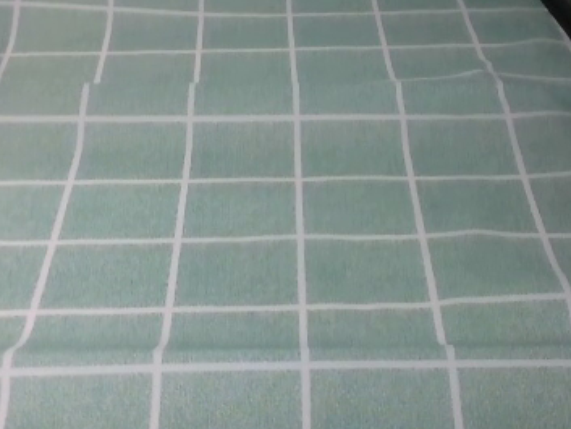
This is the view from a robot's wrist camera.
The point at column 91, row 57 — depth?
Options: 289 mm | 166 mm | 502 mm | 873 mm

502 mm

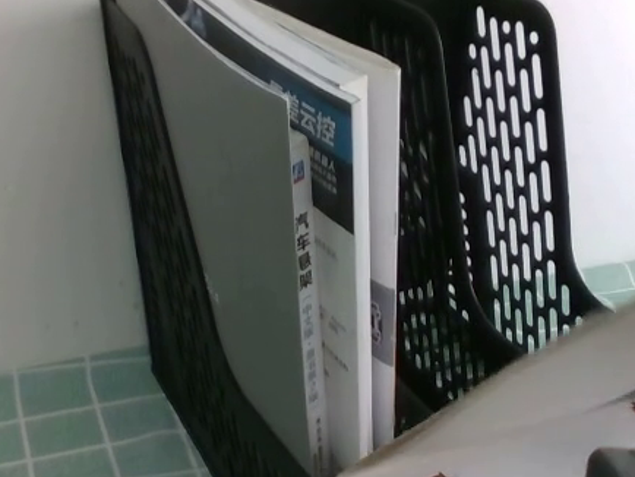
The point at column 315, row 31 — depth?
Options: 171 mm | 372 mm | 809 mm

372 mm

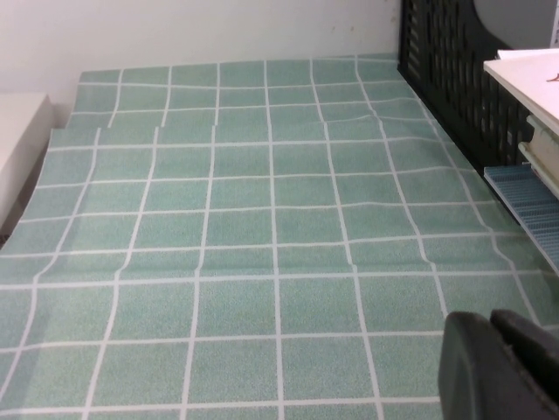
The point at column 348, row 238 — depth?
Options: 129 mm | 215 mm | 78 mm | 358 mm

358 mm

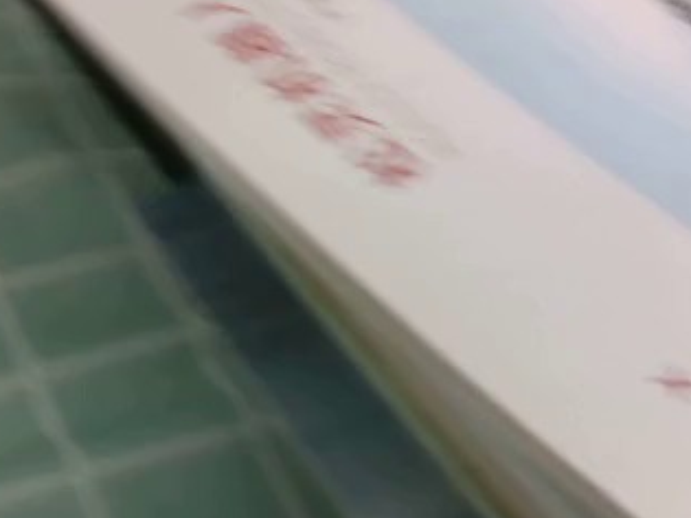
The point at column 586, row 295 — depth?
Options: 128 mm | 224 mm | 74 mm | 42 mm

224 mm

